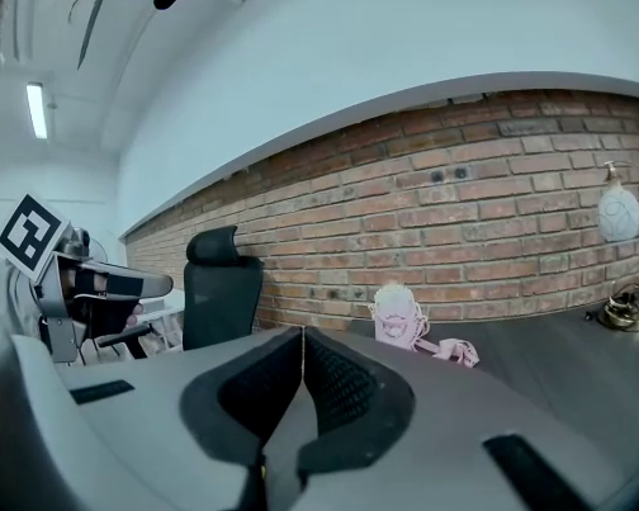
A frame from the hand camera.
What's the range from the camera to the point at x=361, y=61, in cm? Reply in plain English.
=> Approximately 39.3 centimetres.
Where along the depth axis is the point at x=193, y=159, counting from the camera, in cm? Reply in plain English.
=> Estimated at 82.7 centimetres.
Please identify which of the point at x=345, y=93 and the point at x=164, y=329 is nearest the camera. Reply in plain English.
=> Should be the point at x=345, y=93.
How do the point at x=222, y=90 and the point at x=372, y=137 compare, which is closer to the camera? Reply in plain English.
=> The nearer one is the point at x=372, y=137.
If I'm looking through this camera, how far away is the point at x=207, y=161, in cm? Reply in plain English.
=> 76.4 centimetres or so.
